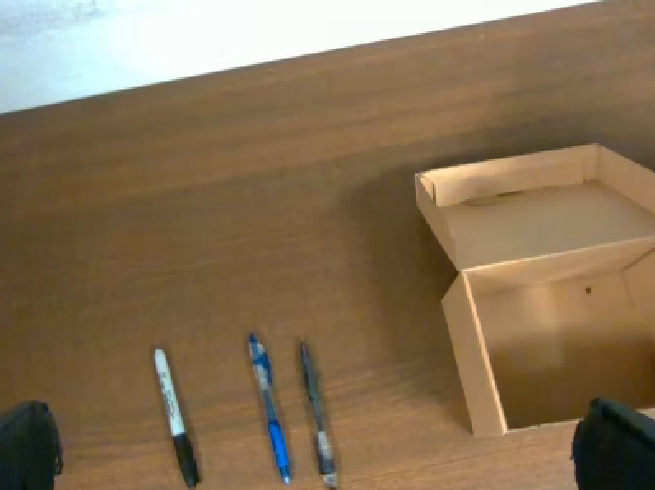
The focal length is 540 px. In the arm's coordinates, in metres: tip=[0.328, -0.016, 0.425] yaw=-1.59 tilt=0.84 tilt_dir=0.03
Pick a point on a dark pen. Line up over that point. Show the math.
Dark pen: at (321, 443)
Where the gripper would land: (350, 447)
Offset right in the picture: about -0.027 m
Offset up in the picture: about 0.003 m
Picture right, in the arm's axes = (cos(yaw), sin(yaw)) = (cos(-1.59), sin(-1.59)) = (-0.019, -1.000)
Picture up, in the arm's axes = (-sin(yaw), cos(yaw)) = (1.000, -0.019)
Move = offset right * picture right + offset up * picture up = -0.027 * (-0.019, -1.000) + 0.003 * (1.000, -0.019) = (0.004, 0.027) m
New position = tip + move = (0.328, -0.016) + (0.004, 0.027) = (0.332, 0.011) m
Distance to move = sqrt(0.004^2 + 0.027^2) = 0.027 m
Lined up before the move (within 0.02 m)? 0.027 >= 0.02, so no
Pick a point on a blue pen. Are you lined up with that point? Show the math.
Blue pen: at (260, 360)
Where the gripper would land: (350, 447)
Offset right in the picture: about -0.089 m
Offset up in the picture: about 0.079 m
Picture right, in the arm's axes = (cos(yaw), sin(yaw)) = (cos(-1.59), sin(-1.59)) = (-0.019, -1.000)
Picture up, in the arm's axes = (-sin(yaw), cos(yaw)) = (1.000, -0.019)
Move = offset right * picture right + offset up * picture up = -0.089 * (-0.019, -1.000) + 0.079 * (1.000, -0.019) = (0.081, 0.087) m
New position = tip + move = (0.328, -0.016) + (0.081, 0.087) = (0.409, 0.071) m
Distance to move = sqrt(0.081^2 + 0.087^2) = 0.119 m
Lined up (within 0.02 m)? 0.119 >= 0.02, so no
